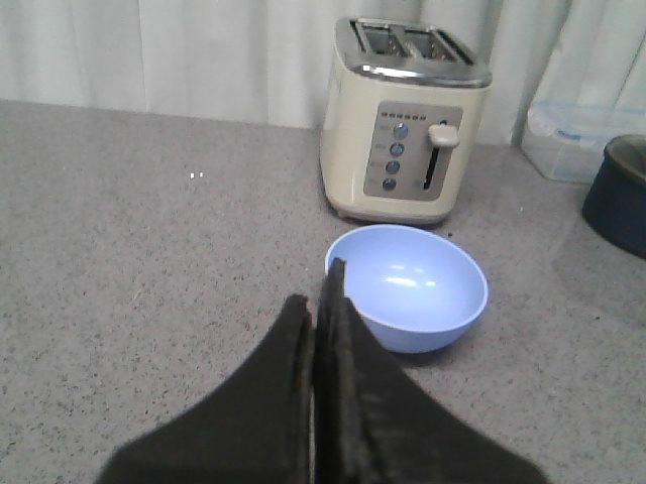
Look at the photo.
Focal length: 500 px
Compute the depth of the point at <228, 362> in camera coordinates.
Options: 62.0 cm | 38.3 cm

38.3 cm

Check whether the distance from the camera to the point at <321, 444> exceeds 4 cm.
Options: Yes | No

Yes

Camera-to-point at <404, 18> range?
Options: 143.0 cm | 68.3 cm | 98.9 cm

68.3 cm

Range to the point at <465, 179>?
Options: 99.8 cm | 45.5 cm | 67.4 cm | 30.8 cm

67.4 cm

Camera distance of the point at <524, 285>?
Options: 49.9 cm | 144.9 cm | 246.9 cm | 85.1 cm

49.9 cm

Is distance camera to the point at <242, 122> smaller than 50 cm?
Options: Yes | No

No

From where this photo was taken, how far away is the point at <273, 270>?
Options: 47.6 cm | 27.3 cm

47.6 cm

